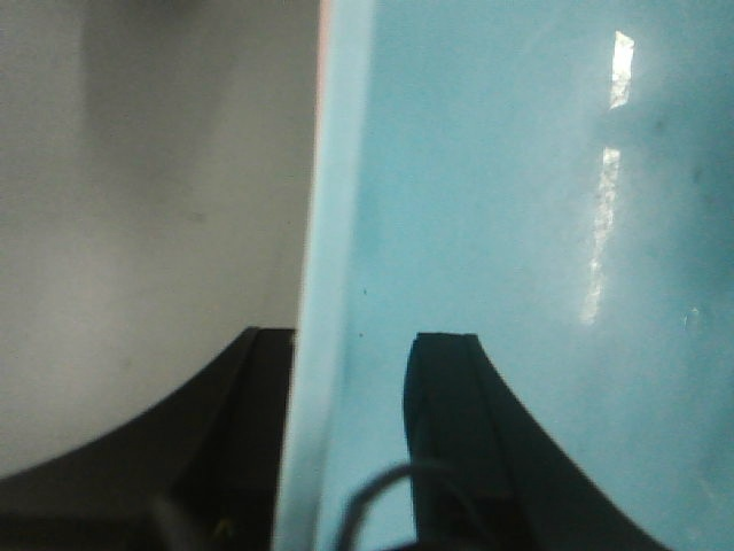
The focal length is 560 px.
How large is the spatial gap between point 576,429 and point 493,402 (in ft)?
0.440

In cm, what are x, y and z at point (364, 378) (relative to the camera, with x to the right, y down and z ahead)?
(0.4, 4.7, 20.5)

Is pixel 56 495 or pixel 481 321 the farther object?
pixel 481 321

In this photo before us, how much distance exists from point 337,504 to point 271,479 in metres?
0.131

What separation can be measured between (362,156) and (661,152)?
0.343 ft

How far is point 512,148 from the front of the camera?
199 mm

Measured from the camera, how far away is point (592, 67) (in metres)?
0.196

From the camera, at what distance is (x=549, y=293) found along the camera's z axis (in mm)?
203

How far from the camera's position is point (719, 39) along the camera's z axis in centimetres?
19.8

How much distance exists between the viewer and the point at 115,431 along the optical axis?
0.079 metres

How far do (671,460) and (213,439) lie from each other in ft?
0.642

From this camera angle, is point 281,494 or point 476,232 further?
point 476,232

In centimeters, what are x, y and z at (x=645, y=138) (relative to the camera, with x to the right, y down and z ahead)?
(10.2, -3.9, 19.8)

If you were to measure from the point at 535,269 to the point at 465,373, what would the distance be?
11.4cm

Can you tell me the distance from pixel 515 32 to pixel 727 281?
116 mm

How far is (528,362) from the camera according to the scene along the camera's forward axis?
206 mm

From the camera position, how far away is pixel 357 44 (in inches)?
7.76

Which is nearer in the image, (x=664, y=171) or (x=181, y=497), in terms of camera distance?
(x=181, y=497)

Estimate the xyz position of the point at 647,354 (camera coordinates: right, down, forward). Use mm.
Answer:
(105, 37, 203)

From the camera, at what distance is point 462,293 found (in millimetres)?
205

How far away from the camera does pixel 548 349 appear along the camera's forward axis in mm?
204
